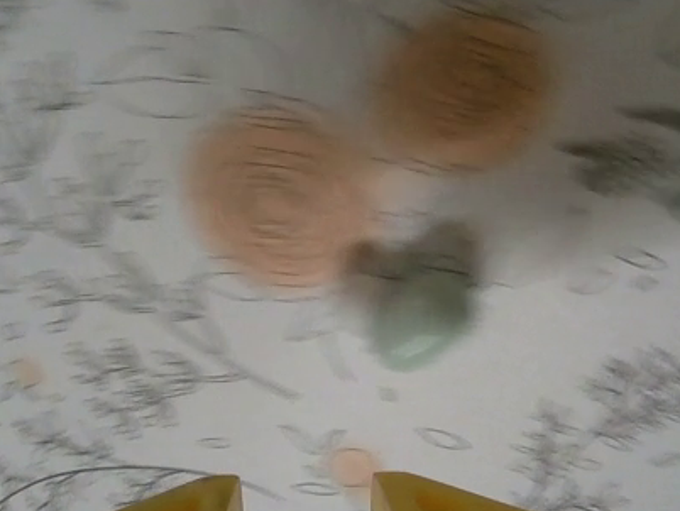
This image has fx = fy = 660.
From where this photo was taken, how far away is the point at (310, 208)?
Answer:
5.1 in.
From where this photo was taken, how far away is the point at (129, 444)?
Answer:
6.8 in.
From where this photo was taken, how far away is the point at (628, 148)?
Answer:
4.2 in.
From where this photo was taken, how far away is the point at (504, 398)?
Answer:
5.3 in.
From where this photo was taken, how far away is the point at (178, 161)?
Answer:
5.3 in.
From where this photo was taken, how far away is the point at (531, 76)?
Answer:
4.2 in.
